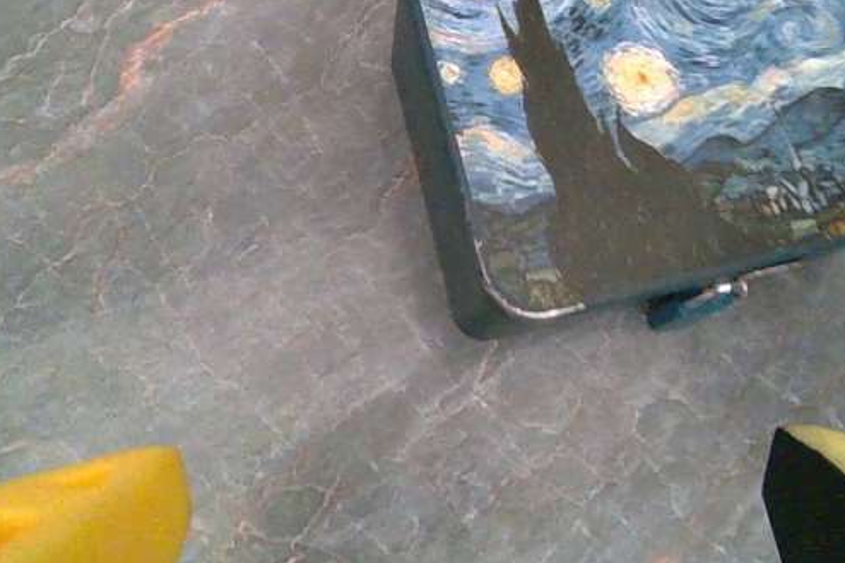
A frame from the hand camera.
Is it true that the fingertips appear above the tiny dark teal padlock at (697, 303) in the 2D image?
no

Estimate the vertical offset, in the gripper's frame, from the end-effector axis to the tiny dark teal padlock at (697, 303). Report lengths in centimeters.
5.4 cm down

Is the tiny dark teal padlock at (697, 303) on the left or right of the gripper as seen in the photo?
right

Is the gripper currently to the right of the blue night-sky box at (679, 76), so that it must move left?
no

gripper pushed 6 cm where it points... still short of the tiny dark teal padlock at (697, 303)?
yes

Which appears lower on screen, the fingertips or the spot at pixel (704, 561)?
the spot at pixel (704, 561)

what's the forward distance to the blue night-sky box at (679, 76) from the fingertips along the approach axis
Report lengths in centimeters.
12.8 cm

